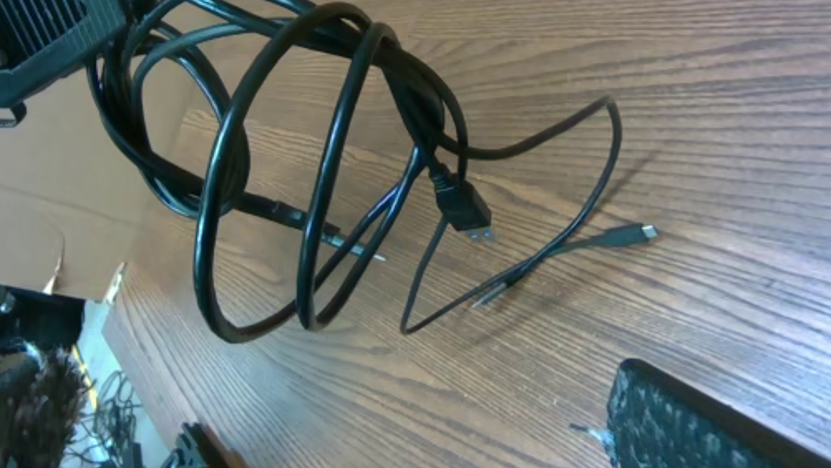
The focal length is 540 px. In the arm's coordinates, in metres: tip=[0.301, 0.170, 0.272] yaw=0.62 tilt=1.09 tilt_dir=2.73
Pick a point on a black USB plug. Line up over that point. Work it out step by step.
Black USB plug: at (460, 203)
Spot straight below the gripper: (731, 421)
Error right in the image ~ -0.025 m
Error up in the image ~ 0.067 m
Image right, in the arm's axes = (cos(yaw), sin(yaw)) = (cos(0.62), sin(0.62)) = (0.814, 0.581)
Image up, in the arm's axes = (-sin(yaw), cos(yaw)) = (-0.581, 0.814)
Move = error right * image right + error up * image up = -0.025 * (0.814, 0.581) + 0.067 * (-0.581, 0.814) = (-0.059, 0.040) m
New position = tip + move = (0.301, 0.170) + (-0.059, 0.040) = (0.242, 0.210) m
Length of the move = sqrt((-0.059)**2 + 0.040**2) = 0.071 m
Lined up to begin with (within 0.02 m)? 0.071 >= 0.02, so no
